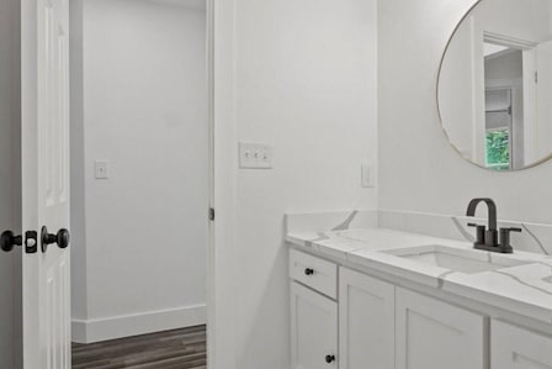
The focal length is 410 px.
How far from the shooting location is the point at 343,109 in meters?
2.15

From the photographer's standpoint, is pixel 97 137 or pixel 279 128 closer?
pixel 279 128

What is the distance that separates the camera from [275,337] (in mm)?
1997

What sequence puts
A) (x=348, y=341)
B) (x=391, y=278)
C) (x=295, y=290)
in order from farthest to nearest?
(x=295, y=290), (x=348, y=341), (x=391, y=278)

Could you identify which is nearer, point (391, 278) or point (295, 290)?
point (391, 278)

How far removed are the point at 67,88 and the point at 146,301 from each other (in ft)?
5.88

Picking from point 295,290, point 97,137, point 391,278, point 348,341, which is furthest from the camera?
point 97,137

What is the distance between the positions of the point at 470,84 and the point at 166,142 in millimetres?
2121

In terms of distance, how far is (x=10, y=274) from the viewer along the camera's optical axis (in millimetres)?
1464

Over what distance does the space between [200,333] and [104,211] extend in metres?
1.06

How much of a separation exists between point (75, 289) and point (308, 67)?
6.95 feet

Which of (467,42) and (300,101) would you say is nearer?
(467,42)

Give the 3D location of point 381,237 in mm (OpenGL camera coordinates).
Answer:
(482, -241, -1838)

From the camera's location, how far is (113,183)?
291 centimetres

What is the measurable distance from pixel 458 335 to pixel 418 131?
3.82ft

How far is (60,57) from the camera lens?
4.89ft

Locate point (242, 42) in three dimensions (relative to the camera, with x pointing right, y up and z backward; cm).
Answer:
(-15, 66, -193)

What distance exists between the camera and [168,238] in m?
3.06

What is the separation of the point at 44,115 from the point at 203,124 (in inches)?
80.2

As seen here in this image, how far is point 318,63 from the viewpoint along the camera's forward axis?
2.09 m

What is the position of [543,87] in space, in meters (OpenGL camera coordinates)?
(0.93, 0.34, -1.35)

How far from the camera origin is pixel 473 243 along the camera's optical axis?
5.04 ft

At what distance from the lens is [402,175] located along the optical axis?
2.06 metres
